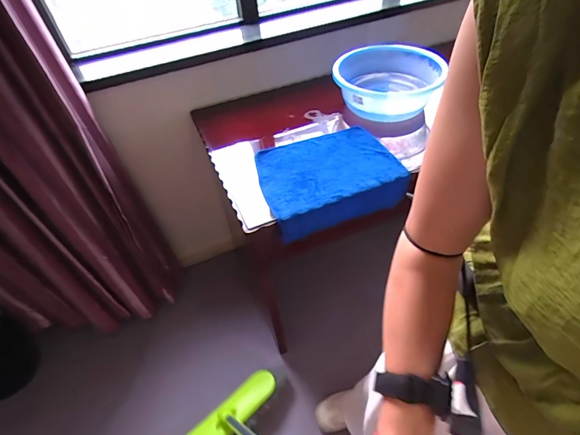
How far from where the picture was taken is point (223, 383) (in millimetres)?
1555

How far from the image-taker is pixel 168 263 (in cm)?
144.9

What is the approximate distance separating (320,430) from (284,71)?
3.965ft

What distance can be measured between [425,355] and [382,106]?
82.6 cm

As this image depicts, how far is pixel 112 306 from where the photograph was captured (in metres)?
1.336

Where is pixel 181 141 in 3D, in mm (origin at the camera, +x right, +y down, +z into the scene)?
(-434, -305, 1397)

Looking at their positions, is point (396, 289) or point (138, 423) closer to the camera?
point (396, 289)

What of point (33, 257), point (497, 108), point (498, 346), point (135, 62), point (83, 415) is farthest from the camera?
point (83, 415)

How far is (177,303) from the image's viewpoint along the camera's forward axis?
149.9 centimetres

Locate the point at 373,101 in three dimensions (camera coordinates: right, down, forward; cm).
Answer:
(24.3, -33.7, 100.8)

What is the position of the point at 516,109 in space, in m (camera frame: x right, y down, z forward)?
(0.135, -0.064, 0.206)

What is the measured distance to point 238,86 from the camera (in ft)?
3.920

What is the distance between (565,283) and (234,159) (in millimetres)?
1442

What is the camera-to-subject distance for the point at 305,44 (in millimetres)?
1205

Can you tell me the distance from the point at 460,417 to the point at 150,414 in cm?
147.1

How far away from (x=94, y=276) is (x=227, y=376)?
2.431 feet

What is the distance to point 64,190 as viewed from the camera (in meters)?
0.999

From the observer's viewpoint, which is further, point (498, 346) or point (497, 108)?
point (498, 346)

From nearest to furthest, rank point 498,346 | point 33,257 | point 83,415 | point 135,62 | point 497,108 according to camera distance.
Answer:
point 497,108 → point 498,346 → point 33,257 → point 135,62 → point 83,415

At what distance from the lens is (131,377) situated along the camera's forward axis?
1.445 metres

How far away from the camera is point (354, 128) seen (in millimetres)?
1005

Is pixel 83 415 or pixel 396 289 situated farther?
pixel 83 415

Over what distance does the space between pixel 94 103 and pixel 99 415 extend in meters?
1.188
